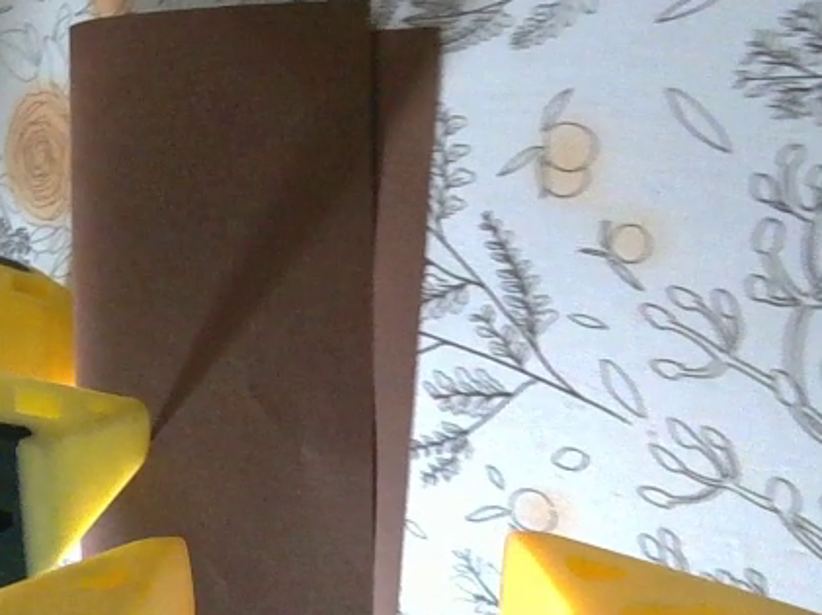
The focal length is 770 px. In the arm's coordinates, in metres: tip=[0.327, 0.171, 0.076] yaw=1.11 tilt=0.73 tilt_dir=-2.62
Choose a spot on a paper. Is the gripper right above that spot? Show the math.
Paper: pixel (237, 205)
Going straight down, the gripper lands at: (545, 451)
Gap right in the image ~ -0.068 m
Gap up in the image ~ 0.049 m
Image right, in the arm's axes = (cos(yaw), sin(yaw)) = (cos(1.11), sin(1.11)) = (0.445, 0.896)
Image up, in the arm's axes = (-sin(yaw), cos(yaw)) = (-0.896, 0.445)
Move = gap right * image right + gap up * image up = -0.068 * (0.445, 0.896) + 0.049 * (-0.896, 0.445) = (-0.074, -0.039) m
Target = tip + move = (0.327, 0.171) + (-0.074, -0.039) = (0.253, 0.132) m
Length of the move = sqrt((-0.074)**2 + (-0.039)**2) = 0.084 m
Lined up (within 0.02 m)? 0.084 >= 0.02, so no
